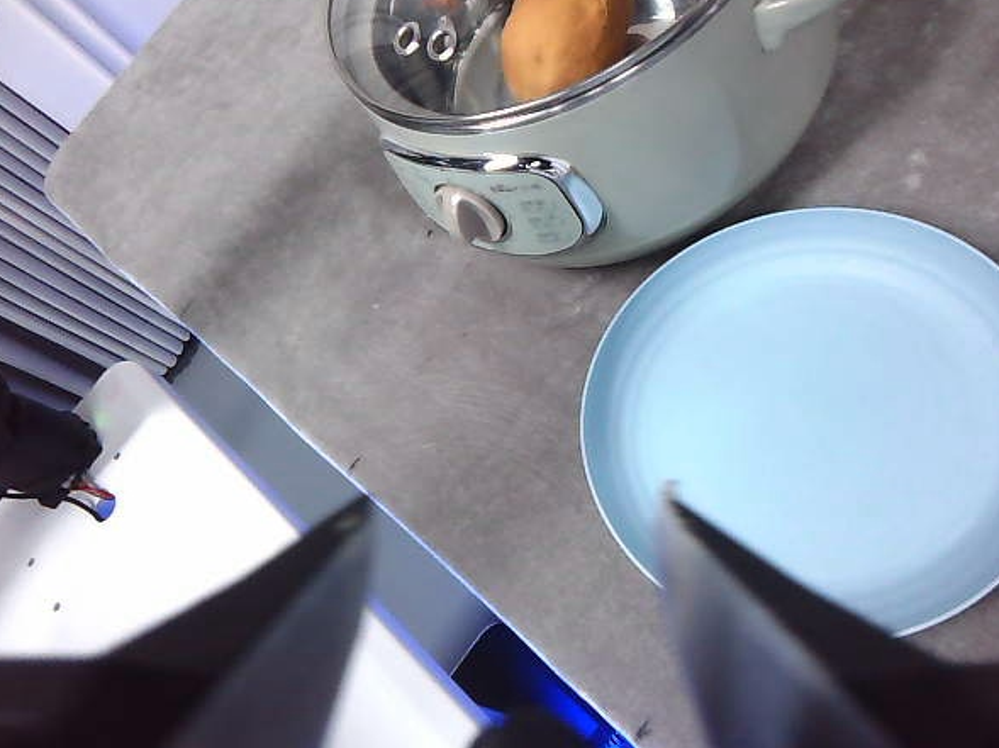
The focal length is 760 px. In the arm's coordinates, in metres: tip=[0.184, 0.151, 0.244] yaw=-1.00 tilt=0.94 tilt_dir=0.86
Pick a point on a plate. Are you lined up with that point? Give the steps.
Plate: pixel (826, 409)
Going straight down, the gripper lands at: (716, 683)
Gap right in the picture ≈ 0.065 m
Gap up in the picture ≈ 0.111 m
Picture right, in the arm's axes = (cos(yaw), sin(yaw)) = (cos(-1.00), sin(-1.00)) = (0.540, -0.841)
Picture up, in the arm's axes = (-sin(yaw), cos(yaw)) = (0.841, 0.540)
Move = gap right · picture right + gap up · picture up = 0.065 · (0.540, -0.841) + 0.111 · (0.841, 0.540) = (0.128, 0.005) m
Target = tip + move = (0.184, 0.151) + (0.128, 0.005) = (0.312, 0.156) m
Distance to move = √(0.128² + 0.005²) = 0.128 m
Lined up (within 0.02 m)? 0.128 ≥ 0.02, so no
